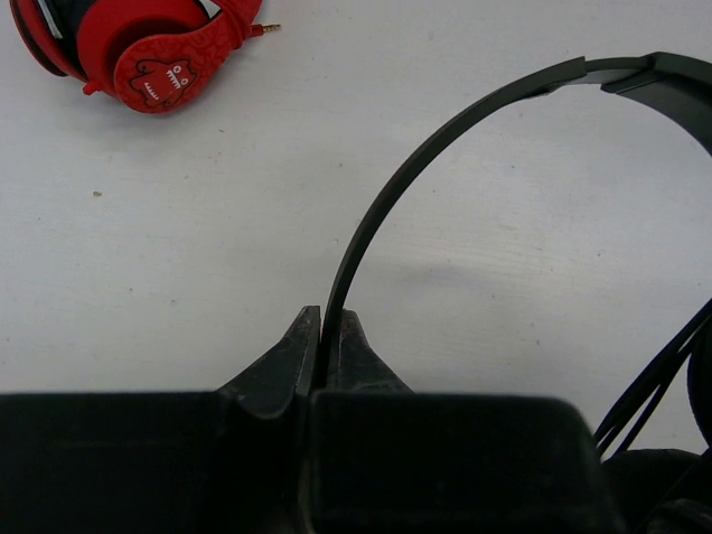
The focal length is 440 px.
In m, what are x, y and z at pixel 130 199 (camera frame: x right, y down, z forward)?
(-0.171, -0.051, 0.328)

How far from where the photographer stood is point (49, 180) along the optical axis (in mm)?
335

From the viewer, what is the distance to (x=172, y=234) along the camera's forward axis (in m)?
0.321

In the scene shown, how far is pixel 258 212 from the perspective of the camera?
31.9 centimetres

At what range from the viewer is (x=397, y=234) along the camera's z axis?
1.013 feet

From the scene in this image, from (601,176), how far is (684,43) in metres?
0.113

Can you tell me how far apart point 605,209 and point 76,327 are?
385mm

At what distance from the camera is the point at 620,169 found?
11.93 inches

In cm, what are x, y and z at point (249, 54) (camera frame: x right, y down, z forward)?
(-8.2, -16.4, 33.6)

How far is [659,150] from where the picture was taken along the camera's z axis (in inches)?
11.91

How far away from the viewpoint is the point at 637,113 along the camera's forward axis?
30.7 cm

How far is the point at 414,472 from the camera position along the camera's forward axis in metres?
0.031

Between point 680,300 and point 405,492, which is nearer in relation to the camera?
point 405,492

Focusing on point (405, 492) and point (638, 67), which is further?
point (638, 67)

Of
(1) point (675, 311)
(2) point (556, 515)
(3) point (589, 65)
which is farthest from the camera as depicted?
(1) point (675, 311)

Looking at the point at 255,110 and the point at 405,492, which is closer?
the point at 405,492

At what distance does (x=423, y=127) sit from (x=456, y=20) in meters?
0.087

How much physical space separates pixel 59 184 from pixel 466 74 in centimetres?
31.9

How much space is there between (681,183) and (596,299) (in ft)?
0.325

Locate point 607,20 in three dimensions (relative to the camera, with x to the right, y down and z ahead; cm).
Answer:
(18.1, -17.8, 31.8)

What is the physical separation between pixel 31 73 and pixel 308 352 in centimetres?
39.4

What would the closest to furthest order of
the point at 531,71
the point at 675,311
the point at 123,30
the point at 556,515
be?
the point at 556,515 → the point at 123,30 → the point at 675,311 → the point at 531,71

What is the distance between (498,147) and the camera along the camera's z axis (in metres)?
0.312
